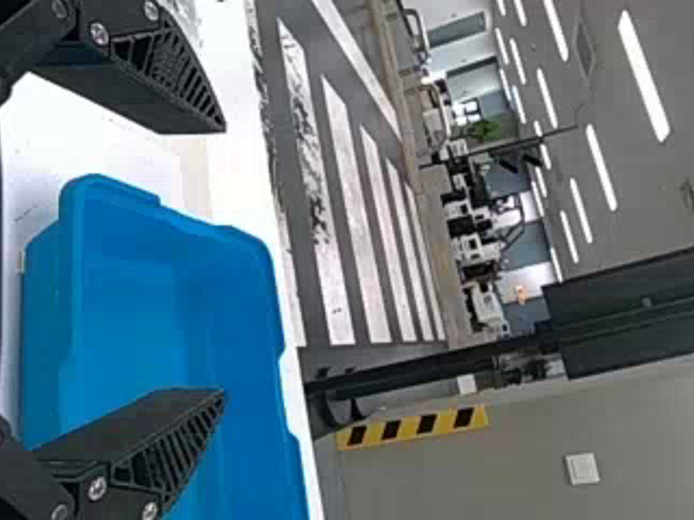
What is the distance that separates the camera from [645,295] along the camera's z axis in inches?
57.50

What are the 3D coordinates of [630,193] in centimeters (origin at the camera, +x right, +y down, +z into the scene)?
(338.2, -79.4, 528.3)

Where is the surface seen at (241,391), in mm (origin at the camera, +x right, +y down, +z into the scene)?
(-102, 130, 479)

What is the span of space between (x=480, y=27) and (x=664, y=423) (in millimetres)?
7687

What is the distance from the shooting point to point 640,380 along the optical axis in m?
2.03

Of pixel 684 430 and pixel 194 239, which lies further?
pixel 684 430

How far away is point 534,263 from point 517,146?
2.90 meters

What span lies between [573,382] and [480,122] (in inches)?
257.85

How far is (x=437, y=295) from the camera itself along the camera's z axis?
667.8cm

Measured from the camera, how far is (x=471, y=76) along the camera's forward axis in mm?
8210

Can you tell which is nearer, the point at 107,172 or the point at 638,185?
the point at 107,172

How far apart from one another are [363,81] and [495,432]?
4.47 meters

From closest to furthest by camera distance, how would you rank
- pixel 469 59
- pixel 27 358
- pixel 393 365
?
pixel 27 358 → pixel 393 365 → pixel 469 59

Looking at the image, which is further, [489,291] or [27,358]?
[489,291]

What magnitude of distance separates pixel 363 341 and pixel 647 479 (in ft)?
6.06

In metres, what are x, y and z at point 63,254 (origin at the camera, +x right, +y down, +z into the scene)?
(-0.167, -0.003, 0.297)

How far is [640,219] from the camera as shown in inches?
200.70

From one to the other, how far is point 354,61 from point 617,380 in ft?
14.61

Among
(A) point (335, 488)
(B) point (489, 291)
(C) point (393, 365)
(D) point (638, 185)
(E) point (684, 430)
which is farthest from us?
(B) point (489, 291)

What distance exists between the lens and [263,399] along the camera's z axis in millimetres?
473

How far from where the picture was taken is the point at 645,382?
2.00m

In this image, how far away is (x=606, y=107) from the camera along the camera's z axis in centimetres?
535.0

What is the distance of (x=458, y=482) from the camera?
87.85 inches
